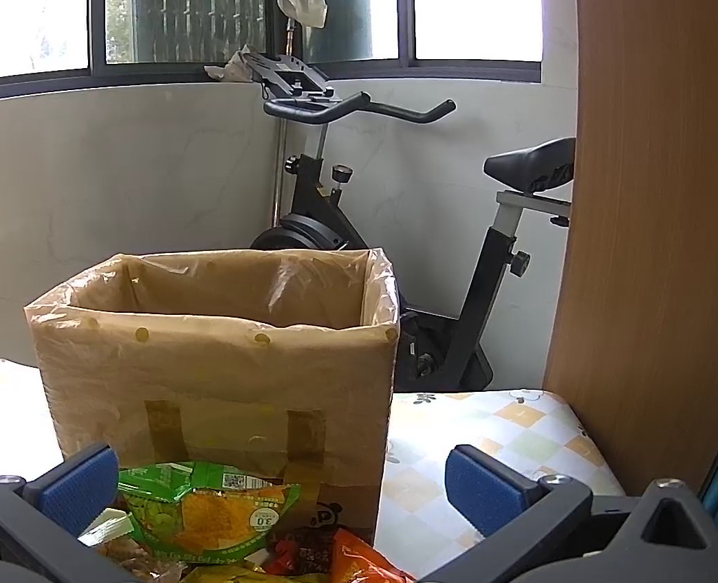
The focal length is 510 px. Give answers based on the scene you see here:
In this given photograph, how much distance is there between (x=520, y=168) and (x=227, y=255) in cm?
67.1

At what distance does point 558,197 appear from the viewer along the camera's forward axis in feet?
3.632

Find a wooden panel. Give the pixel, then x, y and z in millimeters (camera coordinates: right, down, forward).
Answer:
(661, 177), at (407, -154, 593)

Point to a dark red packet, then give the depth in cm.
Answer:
(300, 552), 41.6 cm

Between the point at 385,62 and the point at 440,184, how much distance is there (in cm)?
50.0

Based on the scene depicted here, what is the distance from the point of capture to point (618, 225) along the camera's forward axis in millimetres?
653

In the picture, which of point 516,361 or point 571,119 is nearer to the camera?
point 571,119

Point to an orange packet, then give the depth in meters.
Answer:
(362, 569), 0.332 meters

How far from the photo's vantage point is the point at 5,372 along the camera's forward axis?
2.296ft

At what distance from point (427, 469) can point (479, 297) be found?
68.2 centimetres

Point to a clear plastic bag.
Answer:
(379,294)

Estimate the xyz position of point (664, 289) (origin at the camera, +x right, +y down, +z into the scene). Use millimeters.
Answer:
(424, -9, 628)

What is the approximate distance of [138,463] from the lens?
1.304 ft

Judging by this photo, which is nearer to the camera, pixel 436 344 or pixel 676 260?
pixel 676 260

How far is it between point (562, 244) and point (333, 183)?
635 millimetres

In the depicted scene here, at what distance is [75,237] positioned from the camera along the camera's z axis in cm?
126.0

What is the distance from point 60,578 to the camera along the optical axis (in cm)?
5.3

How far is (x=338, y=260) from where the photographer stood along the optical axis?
548mm

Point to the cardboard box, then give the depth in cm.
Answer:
(214,397), 37.3 cm

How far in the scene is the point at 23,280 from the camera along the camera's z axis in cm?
115.6

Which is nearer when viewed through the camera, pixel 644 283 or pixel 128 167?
pixel 644 283

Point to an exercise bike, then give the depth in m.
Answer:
[479,293], 1.182 m

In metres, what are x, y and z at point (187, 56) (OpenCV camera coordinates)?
(-0.579, -0.850, 1.639)
